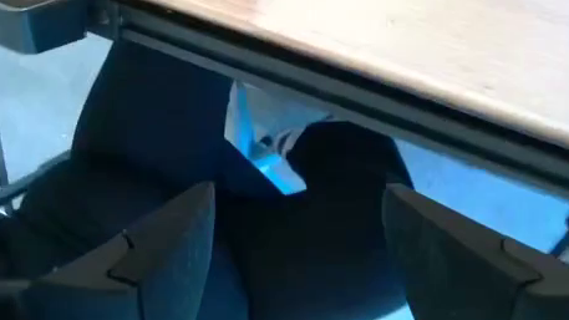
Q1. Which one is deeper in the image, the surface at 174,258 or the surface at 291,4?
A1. surface at 291,4

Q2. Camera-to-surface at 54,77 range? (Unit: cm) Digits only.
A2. 142.5

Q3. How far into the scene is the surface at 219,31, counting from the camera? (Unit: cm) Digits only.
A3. 22.4

